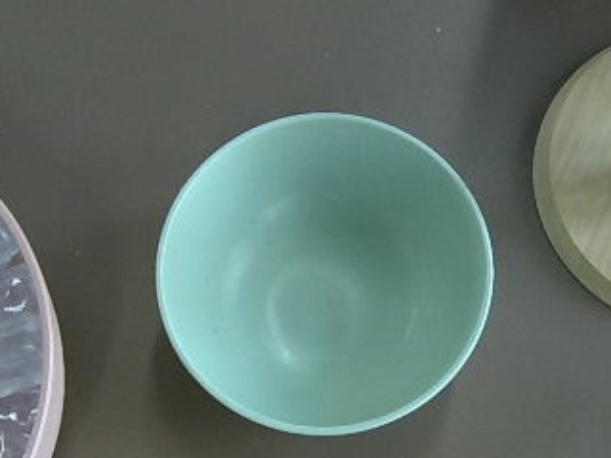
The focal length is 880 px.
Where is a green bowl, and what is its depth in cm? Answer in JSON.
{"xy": [327, 268], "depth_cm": 39.7}
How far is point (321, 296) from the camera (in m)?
0.396
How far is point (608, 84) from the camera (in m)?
0.413
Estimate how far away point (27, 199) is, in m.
0.425
